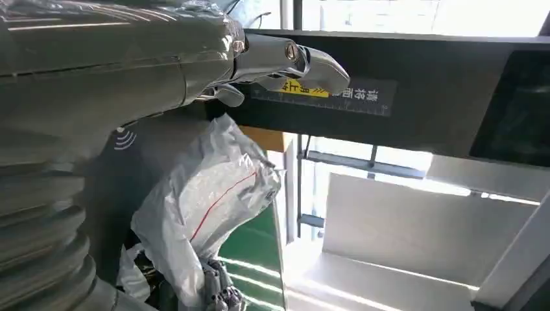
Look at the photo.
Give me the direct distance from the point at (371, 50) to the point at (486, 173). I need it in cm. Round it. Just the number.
228

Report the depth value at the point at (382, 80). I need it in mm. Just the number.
338

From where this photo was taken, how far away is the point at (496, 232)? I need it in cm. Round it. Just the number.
220

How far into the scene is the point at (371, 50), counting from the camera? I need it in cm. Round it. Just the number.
33

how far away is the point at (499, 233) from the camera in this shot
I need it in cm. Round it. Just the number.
219

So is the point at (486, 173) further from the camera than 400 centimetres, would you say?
no

